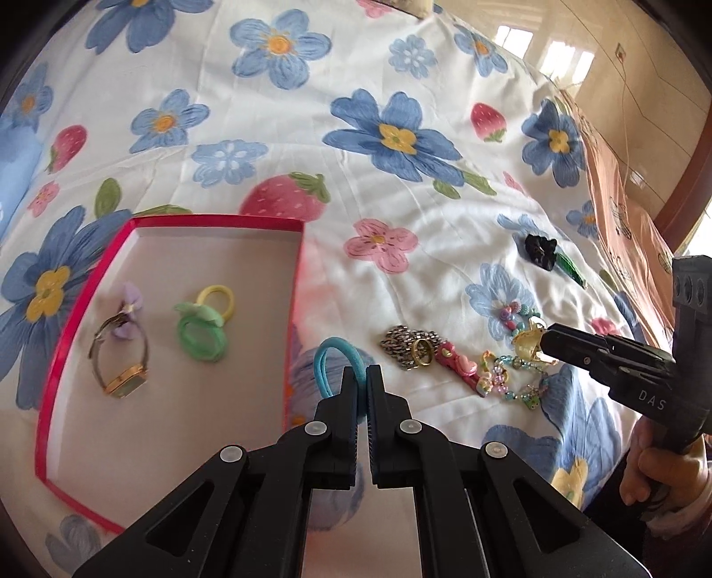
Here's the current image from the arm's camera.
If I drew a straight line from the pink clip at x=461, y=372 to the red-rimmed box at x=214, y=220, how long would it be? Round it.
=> 0.28 meters
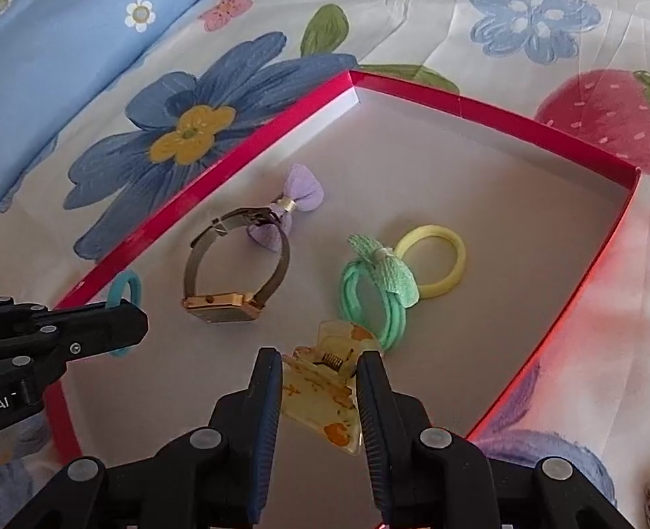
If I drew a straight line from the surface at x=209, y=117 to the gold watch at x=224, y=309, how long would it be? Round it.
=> 0.22 meters
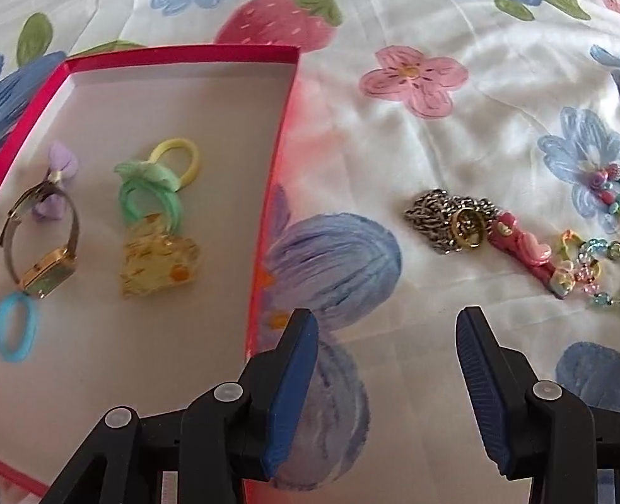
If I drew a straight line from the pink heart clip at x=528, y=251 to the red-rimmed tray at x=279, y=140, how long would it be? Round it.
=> 0.15 meters
